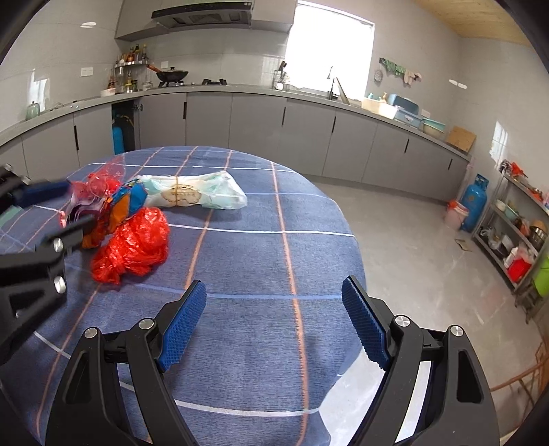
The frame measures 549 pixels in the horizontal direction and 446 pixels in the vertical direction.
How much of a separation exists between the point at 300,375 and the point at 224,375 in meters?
0.049

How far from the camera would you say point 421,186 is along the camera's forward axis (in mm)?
2005

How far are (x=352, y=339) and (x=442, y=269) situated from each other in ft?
5.095

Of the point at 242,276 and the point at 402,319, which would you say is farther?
the point at 242,276

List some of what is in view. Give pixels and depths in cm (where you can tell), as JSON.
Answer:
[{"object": "red bag", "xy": [134, 245], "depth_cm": 15.3}, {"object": "gas bottle", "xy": [474, 202]}, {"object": "orange-and-blue wrapper", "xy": [125, 204], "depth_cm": 15.4}, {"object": "blue checked table", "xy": [261, 247], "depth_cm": 21.6}]

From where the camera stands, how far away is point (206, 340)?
4.94 inches

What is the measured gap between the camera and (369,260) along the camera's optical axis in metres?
1.142

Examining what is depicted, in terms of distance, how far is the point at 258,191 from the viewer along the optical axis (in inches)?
12.51

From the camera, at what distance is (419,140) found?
1684 millimetres

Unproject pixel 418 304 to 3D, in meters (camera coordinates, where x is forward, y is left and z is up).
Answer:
(0.887, -0.792, -0.428)

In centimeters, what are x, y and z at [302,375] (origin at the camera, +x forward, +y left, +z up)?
(11.3, -2.0, -9.9)

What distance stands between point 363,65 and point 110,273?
2692mm

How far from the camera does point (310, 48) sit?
5.337ft

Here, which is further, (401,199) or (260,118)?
(401,199)

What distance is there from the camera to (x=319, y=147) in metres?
1.732

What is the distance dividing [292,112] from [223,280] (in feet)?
5.512

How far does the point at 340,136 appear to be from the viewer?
5.496 feet
